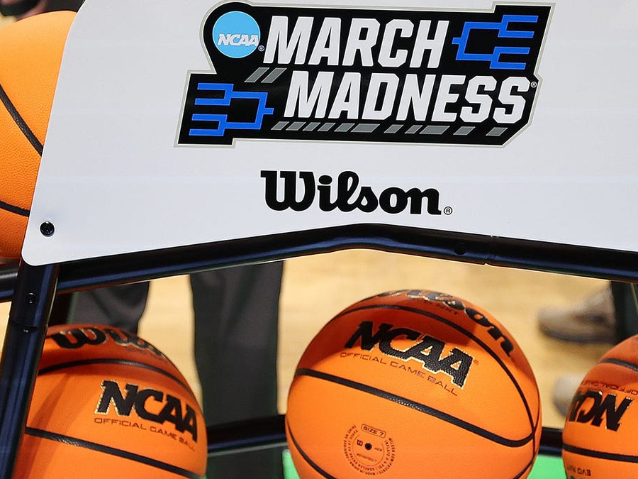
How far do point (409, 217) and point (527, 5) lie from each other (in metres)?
0.19

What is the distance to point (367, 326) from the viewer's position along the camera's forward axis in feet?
2.64

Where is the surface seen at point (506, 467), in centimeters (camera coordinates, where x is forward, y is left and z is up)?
(76, -18, -22)

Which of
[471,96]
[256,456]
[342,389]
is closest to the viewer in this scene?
[471,96]

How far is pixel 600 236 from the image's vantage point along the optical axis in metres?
0.66

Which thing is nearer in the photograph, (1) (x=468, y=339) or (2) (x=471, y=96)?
(2) (x=471, y=96)

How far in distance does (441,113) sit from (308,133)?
109mm

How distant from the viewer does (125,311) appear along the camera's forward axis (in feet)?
4.66

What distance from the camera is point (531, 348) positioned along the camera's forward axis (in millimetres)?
1878

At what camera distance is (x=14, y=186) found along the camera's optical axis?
763mm

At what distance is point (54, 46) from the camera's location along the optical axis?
30.4 inches

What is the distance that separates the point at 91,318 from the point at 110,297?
5 centimetres

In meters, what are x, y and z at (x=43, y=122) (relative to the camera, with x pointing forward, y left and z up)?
(0.75, 0.25, 0.11)

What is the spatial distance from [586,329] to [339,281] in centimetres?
65

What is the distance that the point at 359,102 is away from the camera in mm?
652

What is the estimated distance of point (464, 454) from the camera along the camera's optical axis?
29.2 inches

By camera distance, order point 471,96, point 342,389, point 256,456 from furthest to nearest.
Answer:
point 256,456
point 342,389
point 471,96

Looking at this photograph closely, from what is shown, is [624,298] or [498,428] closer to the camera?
[498,428]

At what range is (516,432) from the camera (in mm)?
764

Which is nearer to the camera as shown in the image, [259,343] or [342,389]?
[342,389]

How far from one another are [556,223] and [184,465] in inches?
16.8

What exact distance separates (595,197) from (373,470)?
0.32 m

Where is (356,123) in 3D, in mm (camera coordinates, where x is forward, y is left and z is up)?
(657, -30, 94)
